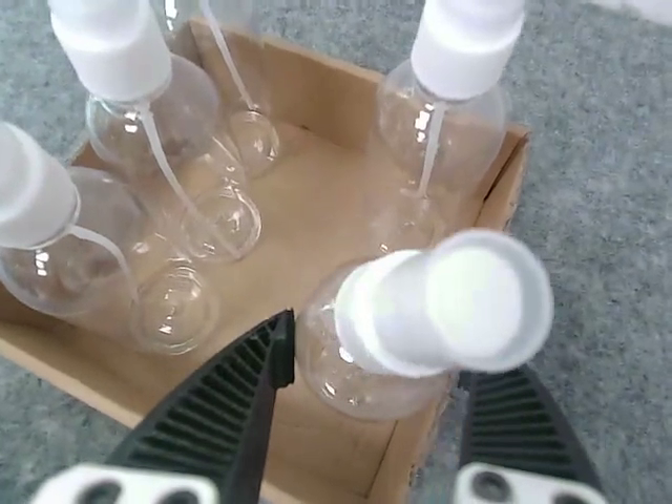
1. checking depth order, pixel (x=22, y=439) or pixel (x=534, y=152) nearer the camera? Tell me briefly.
Pixel (x=22, y=439) is nearer the lens.
2. What is the distance between the camera and pixel (x=48, y=393)? Tell me briefly.
About 8.1 inches.
3. Compute the depth of the open cardboard box at pixel (x=316, y=95) in camera coordinates. Tell me briefly.
It's roughly 9.4 inches from the lens.
4. If you measured straight from the open cardboard box at pixel (x=316, y=95) to pixel (x=316, y=269) with a ruler, what would you get? Tell me briefly.
approx 3.5 inches
5. How far from the camera would you say pixel (x=89, y=415) is? Tell me briefly.
The depth is 8.0 inches.
6. What's the camera depth reading for pixel (x=316, y=269)? Tell me briefly.
Maybe 9.3 inches.
7. Please determine how far apart pixel (x=227, y=301) and pixel (x=89, y=415) are. Tell me briefly.
They're about 2.9 inches apart.
8. camera to pixel (x=156, y=303) distance pls
Tell me briefly.
The camera is 9.0 inches from pixel (x=156, y=303).
